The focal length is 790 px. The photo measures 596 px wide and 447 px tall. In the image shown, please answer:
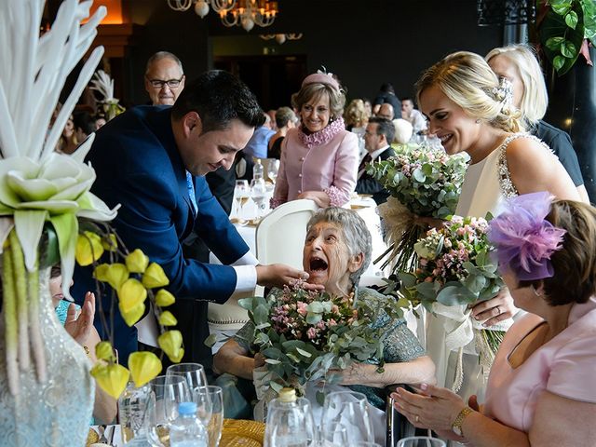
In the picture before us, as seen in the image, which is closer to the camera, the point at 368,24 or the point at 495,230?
the point at 495,230

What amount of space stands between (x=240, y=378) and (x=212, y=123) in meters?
0.87

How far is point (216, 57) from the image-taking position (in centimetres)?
2044

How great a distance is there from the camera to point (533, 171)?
2646mm

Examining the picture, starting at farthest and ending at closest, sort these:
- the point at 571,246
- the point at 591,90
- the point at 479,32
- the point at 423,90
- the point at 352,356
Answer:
1. the point at 479,32
2. the point at 591,90
3. the point at 423,90
4. the point at 352,356
5. the point at 571,246

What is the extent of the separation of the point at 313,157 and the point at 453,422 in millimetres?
3433

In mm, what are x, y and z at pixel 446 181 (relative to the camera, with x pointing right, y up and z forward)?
(628, 179, 3355)

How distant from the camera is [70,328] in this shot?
232cm

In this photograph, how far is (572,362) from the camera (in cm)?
175

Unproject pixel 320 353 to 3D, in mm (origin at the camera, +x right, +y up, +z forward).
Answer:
(66, -375, 2295)

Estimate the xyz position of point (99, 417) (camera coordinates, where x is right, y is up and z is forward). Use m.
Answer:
(-0.57, -0.56, 2.29)

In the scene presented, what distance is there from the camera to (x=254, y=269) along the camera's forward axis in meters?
2.97

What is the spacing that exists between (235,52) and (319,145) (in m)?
15.5

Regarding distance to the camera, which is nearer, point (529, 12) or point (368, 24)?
point (529, 12)

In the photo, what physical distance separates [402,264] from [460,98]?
31.9 inches

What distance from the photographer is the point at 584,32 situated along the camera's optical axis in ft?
11.4

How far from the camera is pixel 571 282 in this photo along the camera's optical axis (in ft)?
5.83

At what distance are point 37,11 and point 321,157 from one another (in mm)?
4105

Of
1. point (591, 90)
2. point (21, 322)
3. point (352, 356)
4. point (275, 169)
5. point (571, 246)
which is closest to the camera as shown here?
point (21, 322)

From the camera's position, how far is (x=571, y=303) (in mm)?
1818

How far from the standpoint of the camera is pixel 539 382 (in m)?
1.84

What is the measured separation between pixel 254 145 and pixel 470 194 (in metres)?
6.95

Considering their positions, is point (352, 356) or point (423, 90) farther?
point (423, 90)
